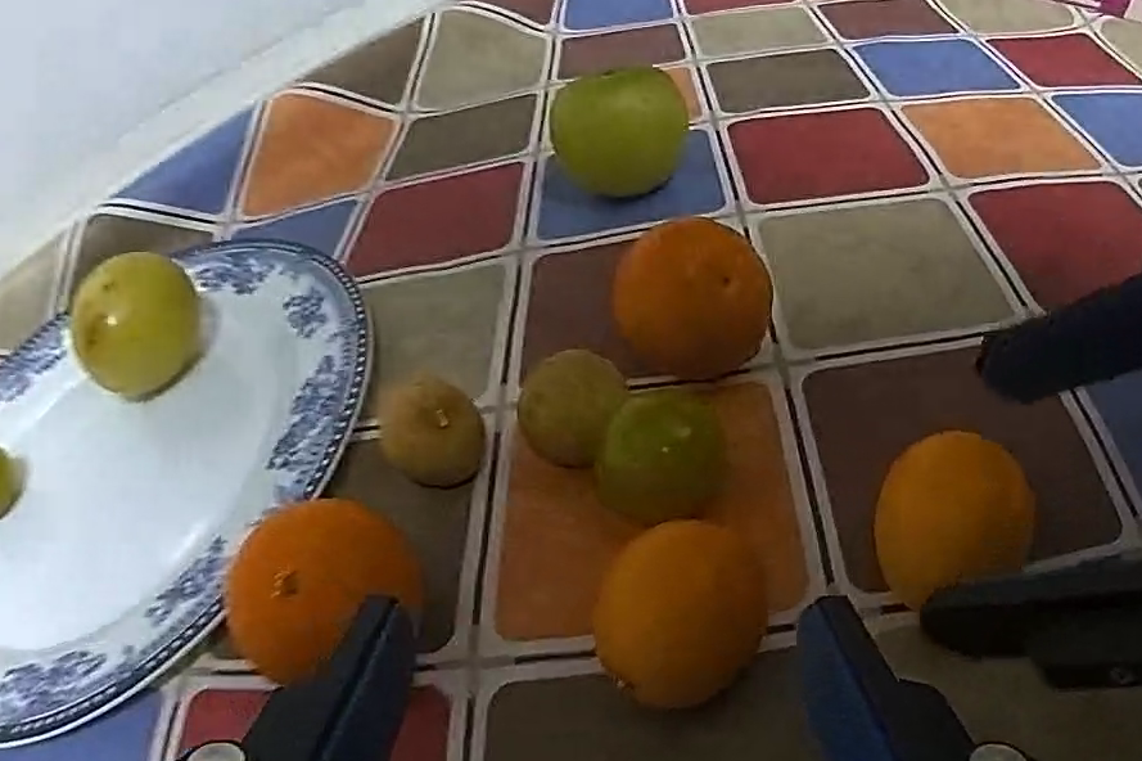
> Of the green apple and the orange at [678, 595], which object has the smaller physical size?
the orange
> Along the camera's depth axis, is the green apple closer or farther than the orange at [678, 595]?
farther
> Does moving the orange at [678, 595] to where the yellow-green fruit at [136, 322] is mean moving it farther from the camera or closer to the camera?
farther
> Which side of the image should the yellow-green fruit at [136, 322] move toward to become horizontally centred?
right
